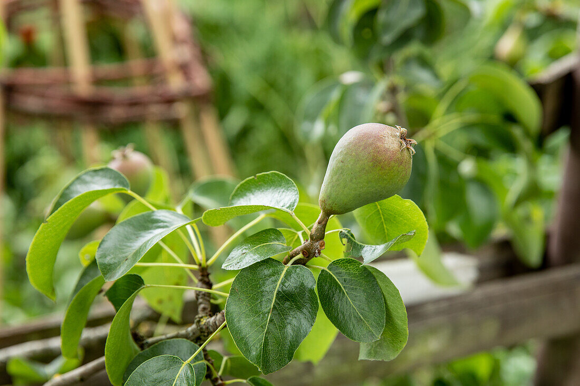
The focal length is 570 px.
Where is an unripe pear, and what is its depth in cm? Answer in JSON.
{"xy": [366, 167], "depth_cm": 24.3}
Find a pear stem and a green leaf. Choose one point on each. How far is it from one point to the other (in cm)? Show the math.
Pear stem: at (311, 243), depth ≈ 26.0 cm
Green leaf: at (64, 220), depth ≈ 27.7 cm
Gap in the image plane ≈ 12.0 cm
Depth gap = 27.7 − 26.0 = 1.7 cm
Distance = √(gap in the image plane² + depth gap²) = √(12.0² + 1.7²) = 12.1 cm
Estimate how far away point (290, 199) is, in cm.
26.8
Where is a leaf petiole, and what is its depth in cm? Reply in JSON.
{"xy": [189, 288], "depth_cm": 28.8}
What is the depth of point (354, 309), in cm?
25.5
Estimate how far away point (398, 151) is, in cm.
24.5
